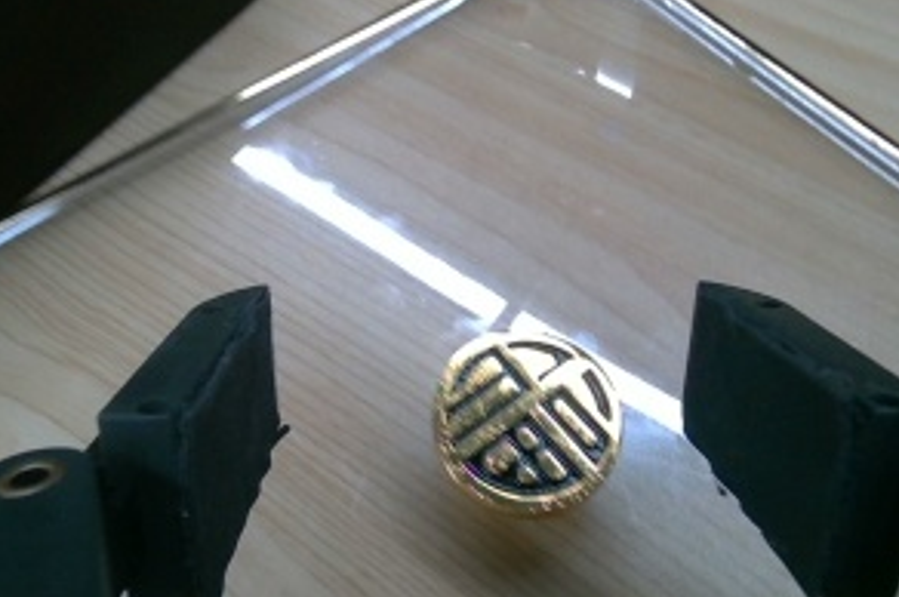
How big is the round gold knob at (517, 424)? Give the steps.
True size ≈ 3.4 cm
Endpoints: (435, 424), (620, 424)
Size in pixels = 620 − 435 = 185 px
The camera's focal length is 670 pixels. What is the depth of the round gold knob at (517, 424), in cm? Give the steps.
Distance from the camera = focal length × true size ÷ size in pixels = 670 × 3.4 ÷ 185 = 12.3 cm
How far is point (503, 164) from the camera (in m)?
0.180
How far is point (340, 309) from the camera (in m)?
0.162
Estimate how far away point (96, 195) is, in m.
0.184
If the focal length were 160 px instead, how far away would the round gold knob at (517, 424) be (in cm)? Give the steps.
Distance from the camera = focal length × true size ÷ size in pixels = 160 × 3.4 ÷ 185 = 2.9 cm
